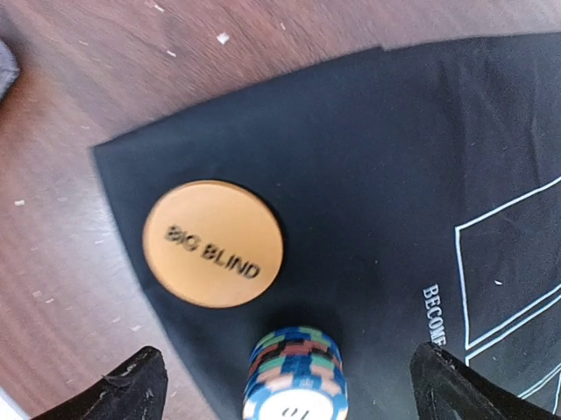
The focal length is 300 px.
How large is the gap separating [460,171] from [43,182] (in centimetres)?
18.1

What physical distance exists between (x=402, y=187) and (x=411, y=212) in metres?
0.01

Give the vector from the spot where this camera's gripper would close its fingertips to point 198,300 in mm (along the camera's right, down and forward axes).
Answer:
(-33, -21, 10)

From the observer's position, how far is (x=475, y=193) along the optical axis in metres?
0.10

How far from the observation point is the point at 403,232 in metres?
0.10

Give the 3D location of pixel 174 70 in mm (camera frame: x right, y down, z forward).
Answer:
(-43, -54, 104)

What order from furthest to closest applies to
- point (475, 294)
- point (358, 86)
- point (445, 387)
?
point (475, 294) > point (358, 86) > point (445, 387)

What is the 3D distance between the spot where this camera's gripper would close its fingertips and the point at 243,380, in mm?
34

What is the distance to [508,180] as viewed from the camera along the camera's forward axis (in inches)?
4.05

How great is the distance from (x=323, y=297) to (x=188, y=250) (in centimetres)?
5.3

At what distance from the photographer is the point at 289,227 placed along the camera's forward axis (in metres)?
0.10

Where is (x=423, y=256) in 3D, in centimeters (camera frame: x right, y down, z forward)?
(5.5, 1.9, 10.7)

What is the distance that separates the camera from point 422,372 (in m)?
0.08

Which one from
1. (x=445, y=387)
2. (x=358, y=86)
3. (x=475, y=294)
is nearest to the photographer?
(x=445, y=387)

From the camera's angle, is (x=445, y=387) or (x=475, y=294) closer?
(x=445, y=387)

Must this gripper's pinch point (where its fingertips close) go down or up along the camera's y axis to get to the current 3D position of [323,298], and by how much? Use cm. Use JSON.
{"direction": "up", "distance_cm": 2.0}

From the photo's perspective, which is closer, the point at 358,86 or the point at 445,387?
the point at 445,387

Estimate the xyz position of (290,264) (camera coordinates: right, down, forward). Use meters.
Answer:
(0.002, 0.020, 0.105)

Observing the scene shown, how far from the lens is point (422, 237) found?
0.10 metres

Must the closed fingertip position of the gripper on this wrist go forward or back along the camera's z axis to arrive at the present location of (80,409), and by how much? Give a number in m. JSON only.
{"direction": "back", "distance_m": 0.042}

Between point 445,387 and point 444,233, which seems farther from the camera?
point 444,233

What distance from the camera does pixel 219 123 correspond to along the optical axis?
89 mm

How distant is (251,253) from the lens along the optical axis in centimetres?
9.9

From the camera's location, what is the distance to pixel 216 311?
108mm

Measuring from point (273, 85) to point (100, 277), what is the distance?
0.357 feet

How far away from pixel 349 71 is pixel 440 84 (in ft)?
0.12

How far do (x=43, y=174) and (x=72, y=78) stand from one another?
4.6cm
